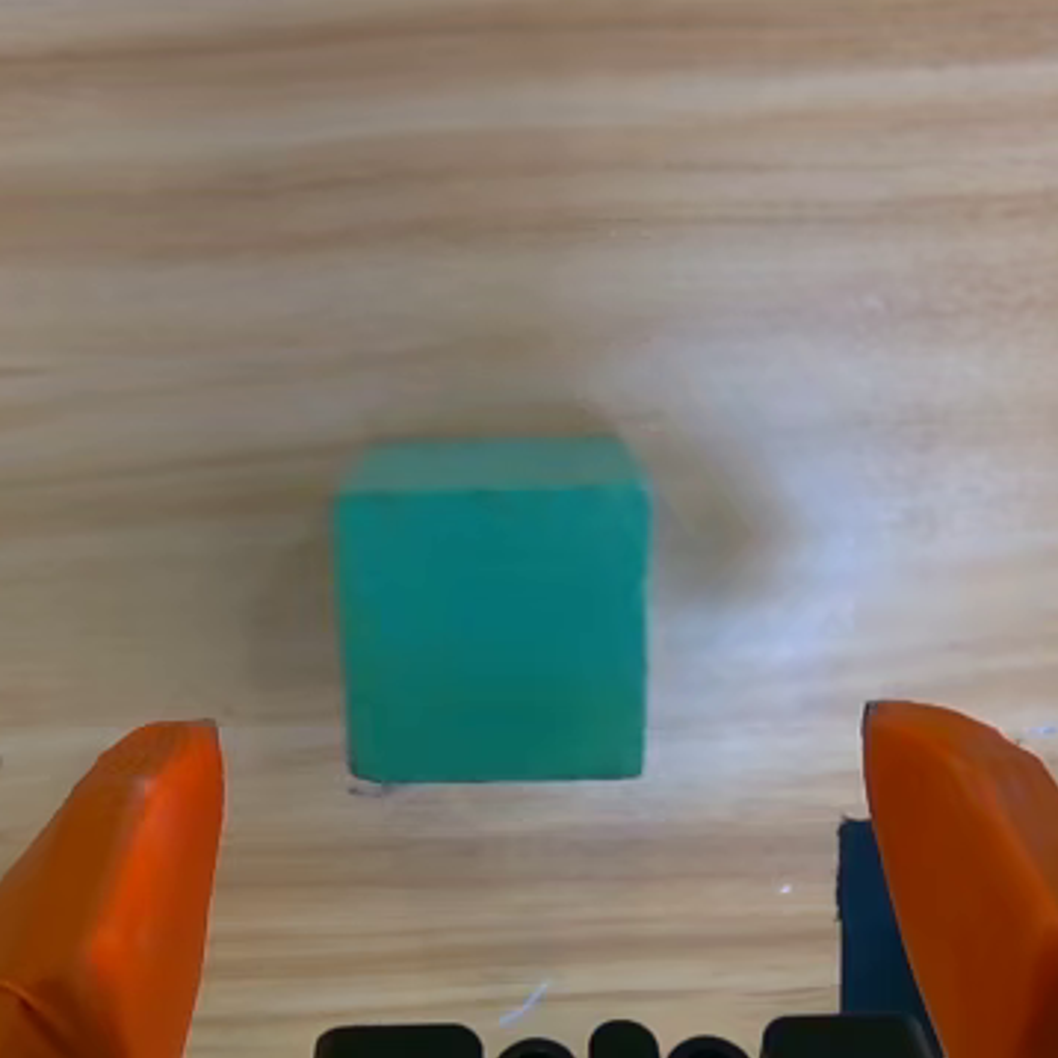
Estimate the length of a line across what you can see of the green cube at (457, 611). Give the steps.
Actual size: about 4.0 cm
Edge pixels: (338, 611), (645, 611)
Apparent size = 645 - 338 = 307 px
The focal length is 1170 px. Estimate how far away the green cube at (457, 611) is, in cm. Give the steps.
Depth = focal length * actual size / apparent size = 1170 * 4.0 / 307 = 15.2 cm
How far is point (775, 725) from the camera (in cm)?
19.8
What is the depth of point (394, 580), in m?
0.149
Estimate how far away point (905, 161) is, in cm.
16.6
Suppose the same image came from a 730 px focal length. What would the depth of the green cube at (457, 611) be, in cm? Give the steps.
Depth = focal length * actual size / apparent size = 730 * 4.0 / 307 = 9.5 cm
